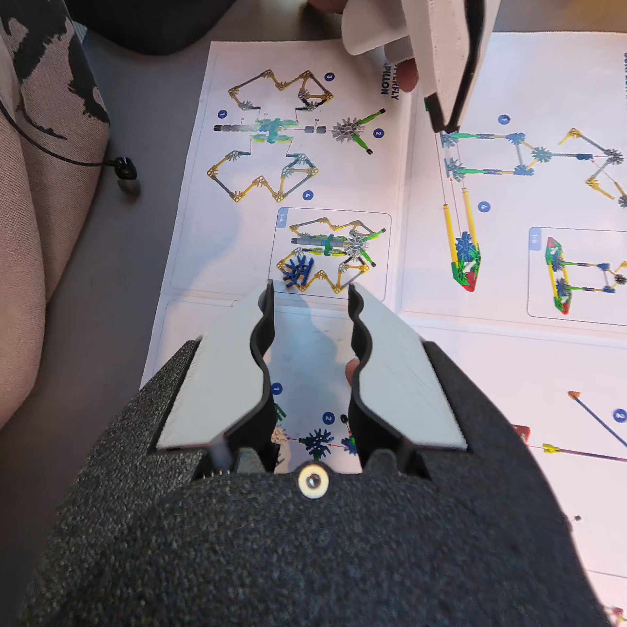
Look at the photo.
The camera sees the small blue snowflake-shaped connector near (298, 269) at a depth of 16 centimetres.
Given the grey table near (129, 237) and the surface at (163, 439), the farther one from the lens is the grey table near (129, 237).
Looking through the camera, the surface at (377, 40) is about 13 centimetres away.
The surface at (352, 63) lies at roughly 18 centimetres from the camera.
